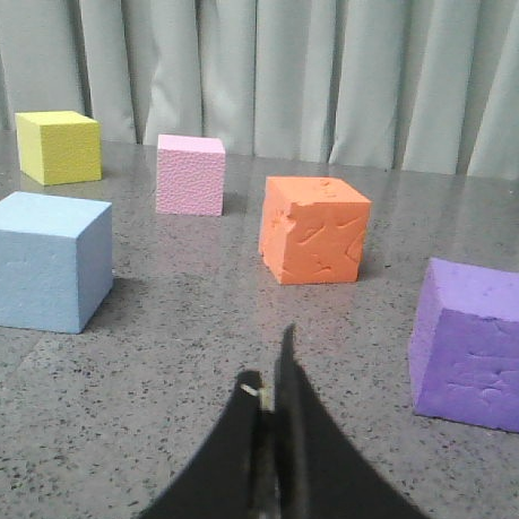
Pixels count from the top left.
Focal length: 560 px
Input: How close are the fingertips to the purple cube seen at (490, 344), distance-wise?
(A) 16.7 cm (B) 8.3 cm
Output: (A) 16.7 cm
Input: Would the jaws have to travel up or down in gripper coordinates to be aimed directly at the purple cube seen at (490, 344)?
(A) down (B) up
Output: (A) down
